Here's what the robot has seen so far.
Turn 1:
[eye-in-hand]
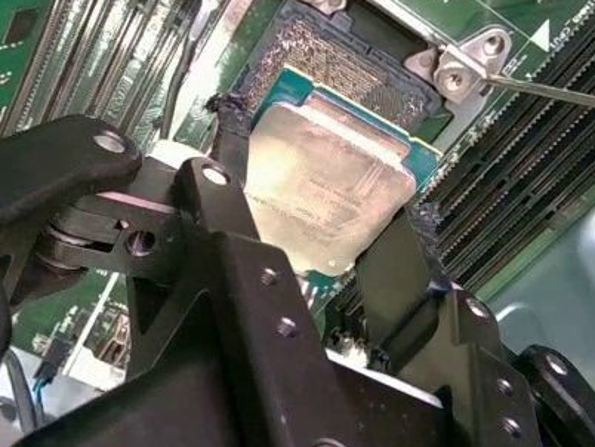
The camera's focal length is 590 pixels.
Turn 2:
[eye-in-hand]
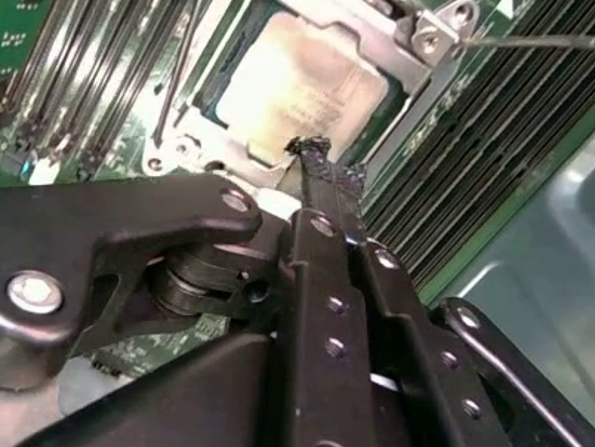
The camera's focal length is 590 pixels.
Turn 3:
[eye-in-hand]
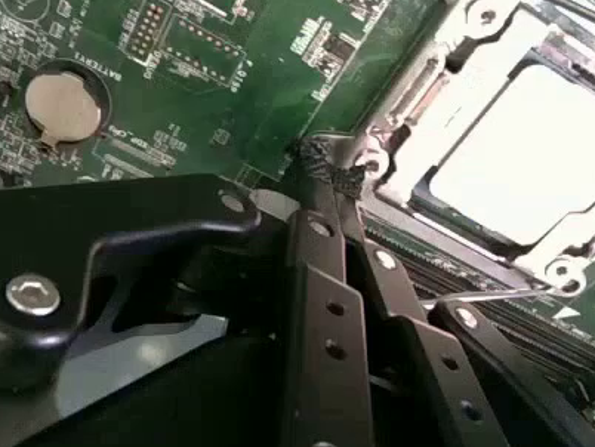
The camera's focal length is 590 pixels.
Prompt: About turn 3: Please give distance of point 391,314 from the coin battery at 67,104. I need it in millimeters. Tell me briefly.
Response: Just about 121 mm.

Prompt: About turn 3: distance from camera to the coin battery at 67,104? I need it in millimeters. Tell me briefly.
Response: 174 mm from the camera.

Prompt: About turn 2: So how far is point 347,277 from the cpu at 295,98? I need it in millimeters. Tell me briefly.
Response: About 89 mm apart.

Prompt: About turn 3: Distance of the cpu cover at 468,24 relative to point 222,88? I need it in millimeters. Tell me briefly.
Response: Best guess: 73 mm.

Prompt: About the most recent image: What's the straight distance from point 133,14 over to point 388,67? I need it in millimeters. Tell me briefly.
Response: Looks like 76 mm.

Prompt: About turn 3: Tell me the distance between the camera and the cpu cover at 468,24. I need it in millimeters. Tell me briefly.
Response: Roughly 166 mm.

